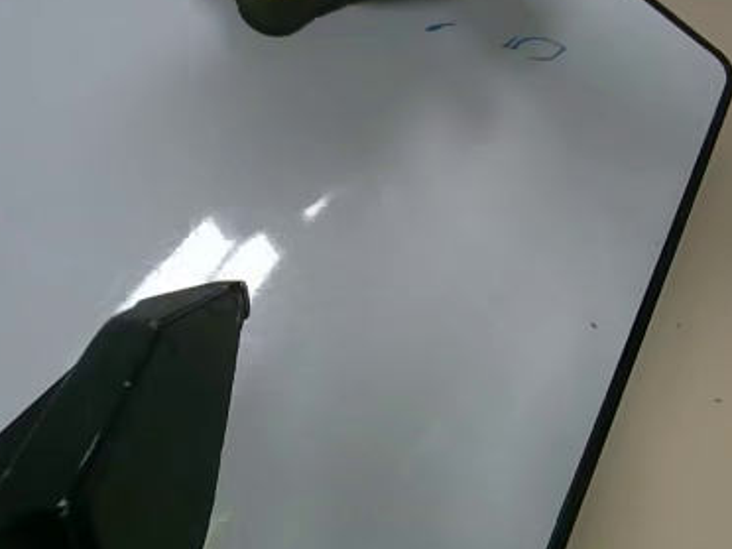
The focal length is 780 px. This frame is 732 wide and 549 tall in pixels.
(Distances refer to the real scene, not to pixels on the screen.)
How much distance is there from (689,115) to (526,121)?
0.069m

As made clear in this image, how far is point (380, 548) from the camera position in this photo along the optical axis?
0.171m

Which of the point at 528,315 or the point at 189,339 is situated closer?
the point at 189,339

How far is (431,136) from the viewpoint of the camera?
0.230 m

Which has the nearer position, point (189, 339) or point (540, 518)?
point (189, 339)

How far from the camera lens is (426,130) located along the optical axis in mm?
230

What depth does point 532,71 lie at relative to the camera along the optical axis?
25.3 centimetres

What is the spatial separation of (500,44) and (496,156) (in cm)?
4.6

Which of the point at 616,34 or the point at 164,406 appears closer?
the point at 164,406

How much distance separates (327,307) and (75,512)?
0.437 ft

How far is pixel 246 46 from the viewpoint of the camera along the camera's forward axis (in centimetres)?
22.3

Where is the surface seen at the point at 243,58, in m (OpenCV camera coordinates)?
(-0.034, -0.061, 0.221)

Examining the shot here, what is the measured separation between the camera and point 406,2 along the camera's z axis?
0.250m

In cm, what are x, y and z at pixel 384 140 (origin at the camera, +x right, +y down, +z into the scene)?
(0.6, -3.9, 22.4)

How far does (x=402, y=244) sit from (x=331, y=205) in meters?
0.022

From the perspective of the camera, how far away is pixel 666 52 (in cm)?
27.7

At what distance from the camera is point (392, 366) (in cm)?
19.3

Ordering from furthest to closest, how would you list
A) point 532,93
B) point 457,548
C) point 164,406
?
point 532,93 > point 457,548 > point 164,406

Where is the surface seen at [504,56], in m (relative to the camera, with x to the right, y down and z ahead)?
(0.046, -0.072, 0.253)

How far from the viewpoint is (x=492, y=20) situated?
0.257m

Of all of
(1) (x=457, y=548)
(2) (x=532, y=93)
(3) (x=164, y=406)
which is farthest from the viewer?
(2) (x=532, y=93)

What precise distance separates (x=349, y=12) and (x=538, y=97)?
6.6 cm
